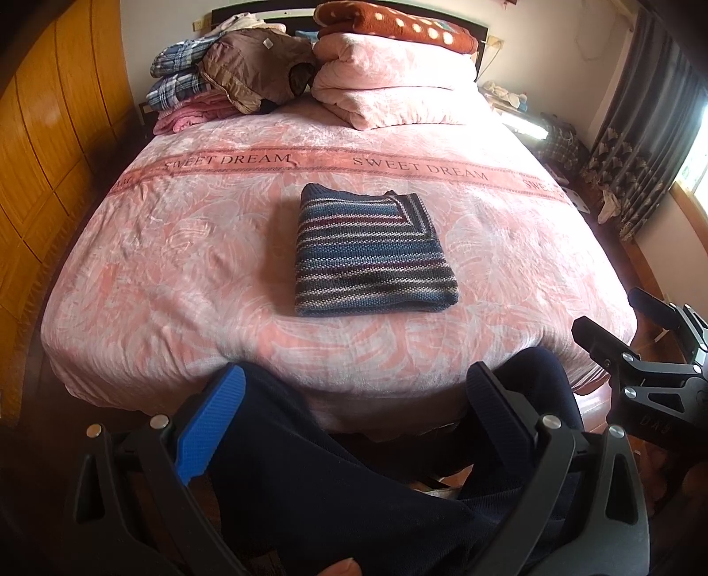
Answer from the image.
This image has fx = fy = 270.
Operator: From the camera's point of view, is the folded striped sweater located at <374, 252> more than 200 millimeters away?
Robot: yes
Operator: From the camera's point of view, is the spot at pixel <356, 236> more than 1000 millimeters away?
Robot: no
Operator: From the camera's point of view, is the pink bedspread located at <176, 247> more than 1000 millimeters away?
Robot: no
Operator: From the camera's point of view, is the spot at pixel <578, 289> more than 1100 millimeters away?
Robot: no
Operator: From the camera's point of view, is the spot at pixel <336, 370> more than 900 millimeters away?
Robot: no
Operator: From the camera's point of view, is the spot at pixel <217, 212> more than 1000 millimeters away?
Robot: no
